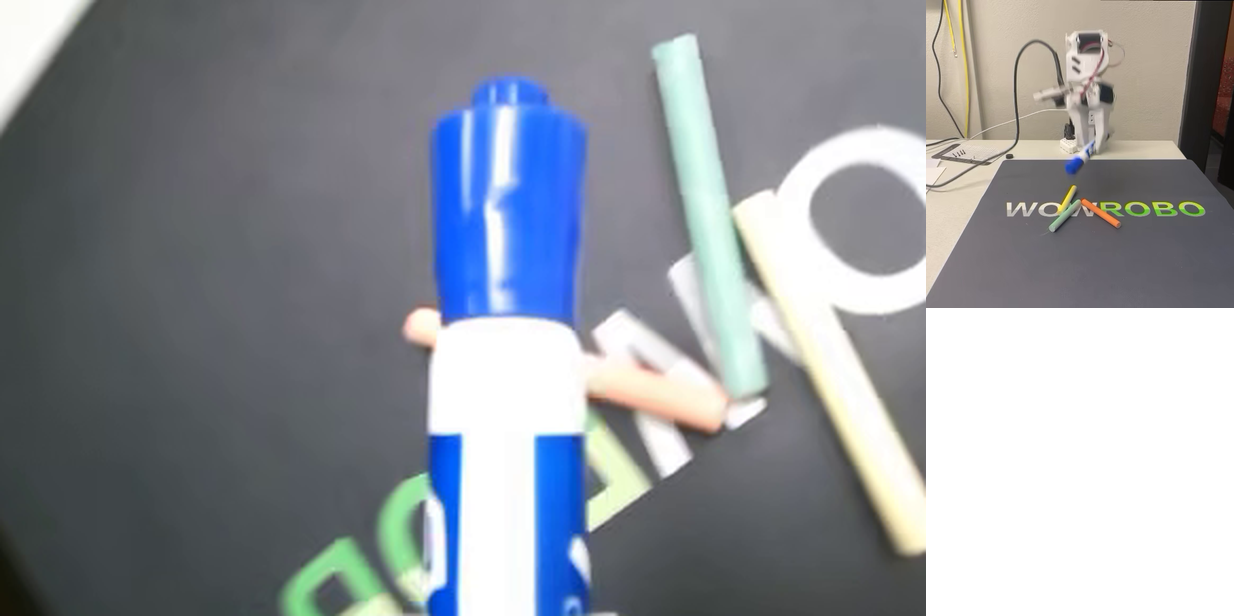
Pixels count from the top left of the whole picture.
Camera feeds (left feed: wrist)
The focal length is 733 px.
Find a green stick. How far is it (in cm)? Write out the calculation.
Position in the image: (708, 212)
Edges: (672, 39), (747, 397)
Apparent size = sqrt((747 - 672)**2 + (397 - 39)**2) = 366 px
Real size ~ 8.0 cm
Distance from the camera = focal length * real size / apparent size = 733 * 8.0 / 366 = 16.0 cm
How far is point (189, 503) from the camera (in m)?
0.228
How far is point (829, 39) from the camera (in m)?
0.158
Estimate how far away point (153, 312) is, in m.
0.226
